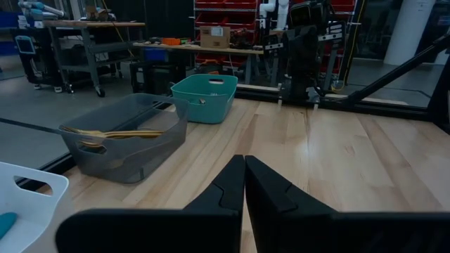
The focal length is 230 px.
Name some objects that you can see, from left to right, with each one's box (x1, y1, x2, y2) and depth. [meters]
1. white plastic basket: [0, 162, 74, 253]; 0.275 m
2. wooden workbench: [43, 20, 146, 27]; 3.112 m
3. gray plastic basket: [60, 93, 188, 183]; 0.329 m
4. wooden workbench: [65, 99, 450, 212]; 0.428 m
5. black storage case: [130, 61, 186, 96]; 2.969 m
6. wooden workbench: [133, 43, 264, 55]; 2.774 m
7. teal plastic object: [172, 74, 238, 124]; 0.530 m
8. red storage bin: [195, 12, 228, 26]; 3.745 m
9. red storage bin: [195, 53, 226, 63]; 3.560 m
10. cardboard box: [200, 27, 230, 48]; 2.779 m
11. red storage bin: [223, 56, 248, 67]; 3.332 m
12. red storage bin: [224, 13, 255, 30]; 3.704 m

